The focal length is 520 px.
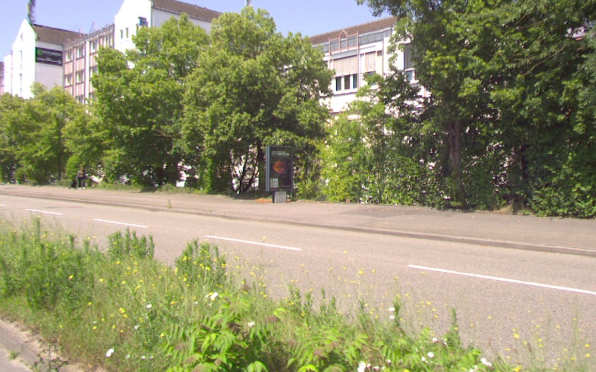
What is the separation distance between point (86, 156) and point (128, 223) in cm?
2500

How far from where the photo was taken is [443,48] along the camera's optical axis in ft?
49.3

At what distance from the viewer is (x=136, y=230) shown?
45.3 ft

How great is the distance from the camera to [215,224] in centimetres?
1558

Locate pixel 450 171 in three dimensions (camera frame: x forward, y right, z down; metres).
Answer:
(17.03, 5.18, -0.47)

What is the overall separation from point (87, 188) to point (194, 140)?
56.7ft

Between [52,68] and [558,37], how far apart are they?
2535 inches

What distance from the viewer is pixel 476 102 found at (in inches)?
709

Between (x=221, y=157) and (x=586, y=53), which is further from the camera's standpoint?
(x=221, y=157)

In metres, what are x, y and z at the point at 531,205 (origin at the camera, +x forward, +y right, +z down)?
(15.14, 7.12, 0.58)

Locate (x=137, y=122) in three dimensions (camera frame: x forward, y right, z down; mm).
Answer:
(30778, -9182, -3625)

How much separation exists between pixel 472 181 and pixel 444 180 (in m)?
0.99

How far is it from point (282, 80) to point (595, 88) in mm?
15388

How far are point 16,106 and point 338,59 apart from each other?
88.8 feet

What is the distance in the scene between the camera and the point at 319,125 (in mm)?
23998

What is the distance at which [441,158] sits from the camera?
56.4ft

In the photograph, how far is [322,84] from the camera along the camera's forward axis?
2557cm

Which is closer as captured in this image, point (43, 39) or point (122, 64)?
point (122, 64)

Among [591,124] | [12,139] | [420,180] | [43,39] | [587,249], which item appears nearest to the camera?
[587,249]

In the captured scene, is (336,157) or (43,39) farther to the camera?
(43,39)

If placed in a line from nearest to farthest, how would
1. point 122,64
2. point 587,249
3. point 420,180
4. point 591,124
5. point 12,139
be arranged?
point 587,249 < point 591,124 < point 420,180 < point 122,64 < point 12,139

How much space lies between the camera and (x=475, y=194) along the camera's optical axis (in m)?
16.7

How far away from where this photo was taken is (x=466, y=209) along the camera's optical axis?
55.2ft
